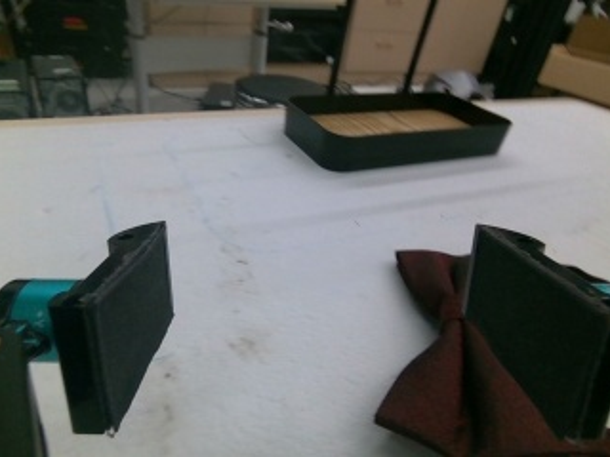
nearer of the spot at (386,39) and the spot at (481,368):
spot at (481,368)
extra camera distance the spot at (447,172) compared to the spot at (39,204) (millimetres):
120
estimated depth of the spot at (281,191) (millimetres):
289
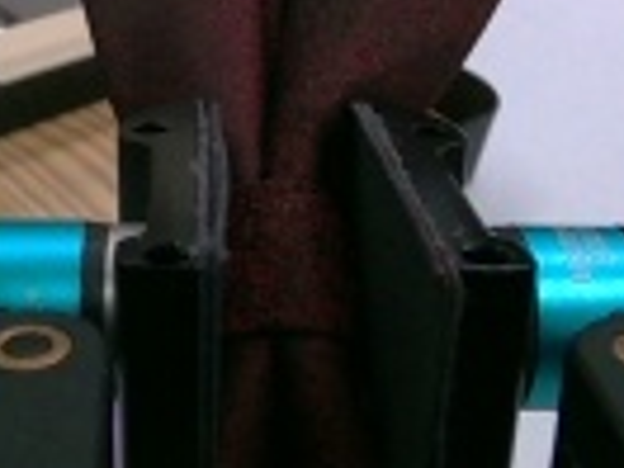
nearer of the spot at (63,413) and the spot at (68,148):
spot at (63,413)
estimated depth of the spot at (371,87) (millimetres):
98
